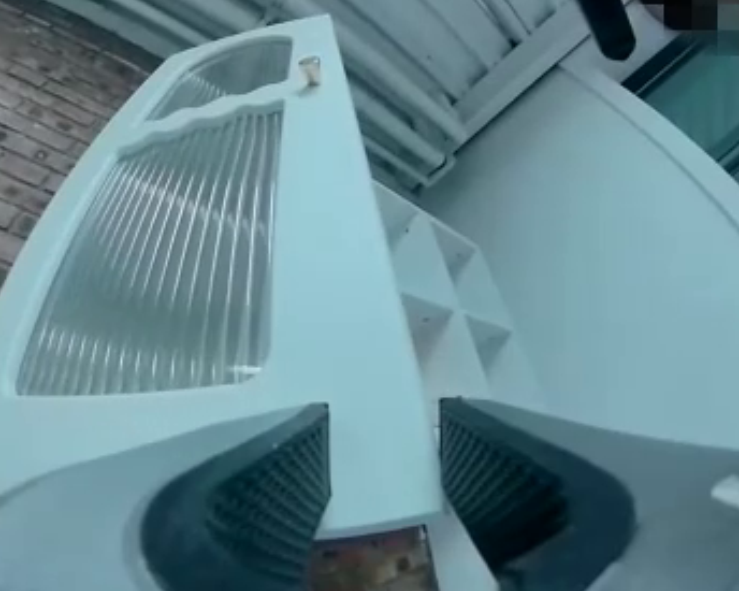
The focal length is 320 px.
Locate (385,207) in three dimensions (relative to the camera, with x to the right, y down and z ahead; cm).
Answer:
(4.3, -23.2, 83.0)

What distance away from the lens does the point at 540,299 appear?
3.733 ft

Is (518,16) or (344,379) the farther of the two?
(518,16)

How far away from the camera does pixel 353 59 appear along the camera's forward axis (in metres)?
0.982

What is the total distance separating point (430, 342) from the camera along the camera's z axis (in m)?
0.715

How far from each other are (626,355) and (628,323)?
0.103 metres

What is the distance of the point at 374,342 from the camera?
11.9 cm

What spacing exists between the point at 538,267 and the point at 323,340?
1.255m

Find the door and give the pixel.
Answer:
[218,250]

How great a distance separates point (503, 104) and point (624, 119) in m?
0.621

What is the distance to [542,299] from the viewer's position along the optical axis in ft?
3.710

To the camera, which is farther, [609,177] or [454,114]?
[454,114]

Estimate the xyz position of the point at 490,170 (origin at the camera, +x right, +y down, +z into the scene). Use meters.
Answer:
(0.600, -0.604, 1.453)

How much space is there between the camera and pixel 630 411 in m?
0.817

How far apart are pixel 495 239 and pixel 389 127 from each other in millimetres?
670

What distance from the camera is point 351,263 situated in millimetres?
129

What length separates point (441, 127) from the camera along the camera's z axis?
4.218 ft

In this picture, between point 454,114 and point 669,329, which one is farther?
point 454,114
